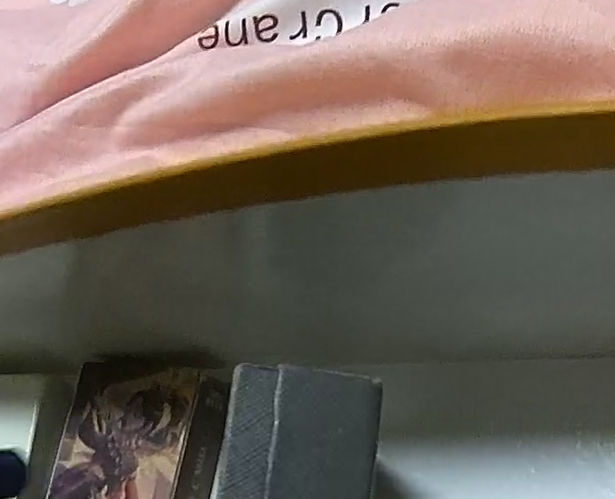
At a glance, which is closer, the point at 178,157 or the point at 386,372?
the point at 386,372

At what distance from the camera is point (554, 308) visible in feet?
0.522

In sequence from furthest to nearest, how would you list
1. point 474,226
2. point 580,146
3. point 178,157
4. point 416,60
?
point 178,157 → point 416,60 → point 474,226 → point 580,146

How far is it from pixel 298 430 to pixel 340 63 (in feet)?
0.634

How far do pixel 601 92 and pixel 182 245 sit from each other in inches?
6.63

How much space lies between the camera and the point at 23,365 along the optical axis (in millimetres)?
249

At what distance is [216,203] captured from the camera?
139 millimetres

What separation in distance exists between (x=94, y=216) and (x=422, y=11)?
188 millimetres

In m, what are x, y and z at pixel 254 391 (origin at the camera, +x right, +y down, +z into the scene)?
(-0.010, 0.026, 0.121)

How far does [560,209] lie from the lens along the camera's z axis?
12.3 cm

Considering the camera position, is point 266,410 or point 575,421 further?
point 575,421

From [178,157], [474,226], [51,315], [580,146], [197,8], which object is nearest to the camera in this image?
[580,146]

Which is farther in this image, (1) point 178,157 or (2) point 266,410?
(1) point 178,157

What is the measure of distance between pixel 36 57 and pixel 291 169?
0.362 m

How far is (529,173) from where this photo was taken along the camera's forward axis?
0.115 metres

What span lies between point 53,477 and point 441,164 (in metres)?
0.184

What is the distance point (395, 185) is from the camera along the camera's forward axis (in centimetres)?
12.6

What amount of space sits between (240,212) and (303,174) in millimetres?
20

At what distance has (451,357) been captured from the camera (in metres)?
0.198

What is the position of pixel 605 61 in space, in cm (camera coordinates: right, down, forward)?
(11.1, -7.5, 22.8)

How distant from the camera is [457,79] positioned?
0.251 meters

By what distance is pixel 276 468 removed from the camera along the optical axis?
0.116 m

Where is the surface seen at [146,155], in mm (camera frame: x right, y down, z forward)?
(-79, -48, 324)
